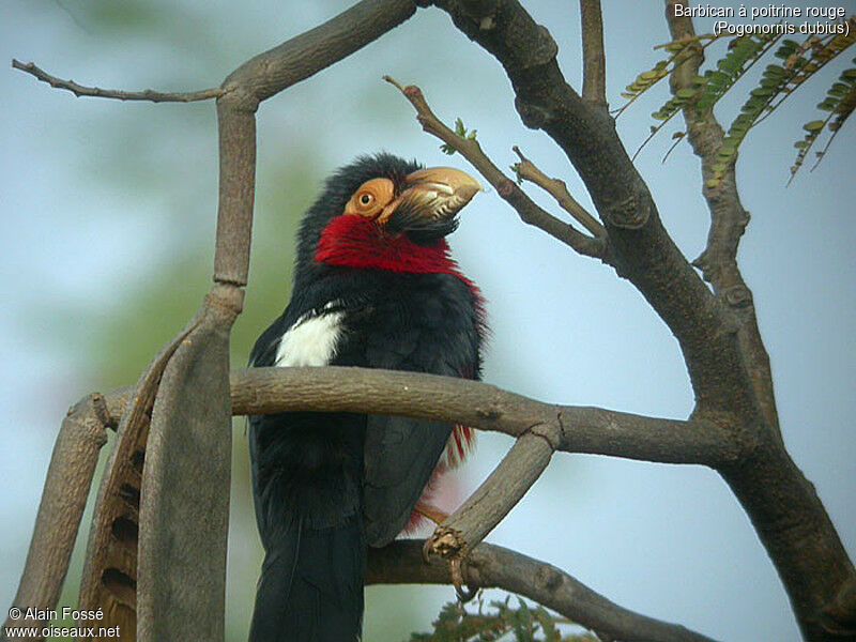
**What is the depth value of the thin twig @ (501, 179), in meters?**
0.610

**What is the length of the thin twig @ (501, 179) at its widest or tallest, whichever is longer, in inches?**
4.7

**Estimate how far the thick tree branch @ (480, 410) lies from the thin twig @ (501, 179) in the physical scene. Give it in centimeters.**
12.8

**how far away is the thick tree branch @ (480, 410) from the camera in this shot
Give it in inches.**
20.4

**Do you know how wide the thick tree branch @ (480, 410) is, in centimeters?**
1.5

